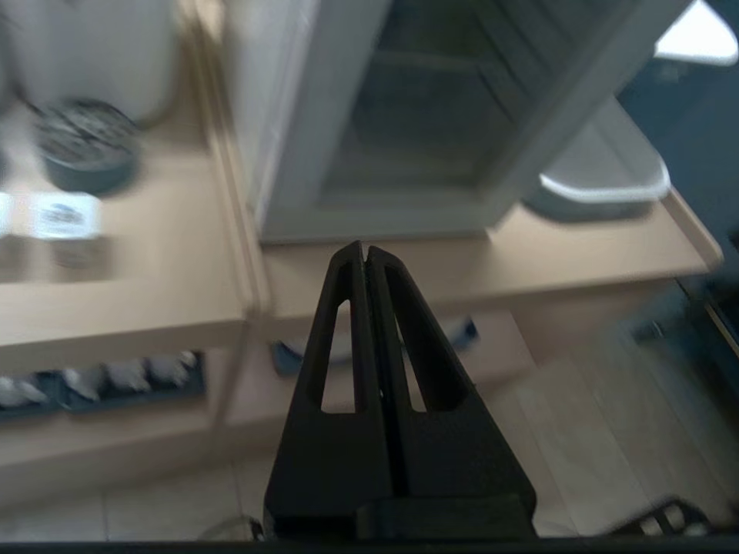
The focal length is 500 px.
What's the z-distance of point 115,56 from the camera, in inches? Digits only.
22.7
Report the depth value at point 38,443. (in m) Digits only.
0.843
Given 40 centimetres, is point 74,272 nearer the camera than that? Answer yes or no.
no
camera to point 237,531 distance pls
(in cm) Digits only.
123.2
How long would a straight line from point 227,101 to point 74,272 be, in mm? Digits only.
350
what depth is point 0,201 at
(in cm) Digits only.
48.8
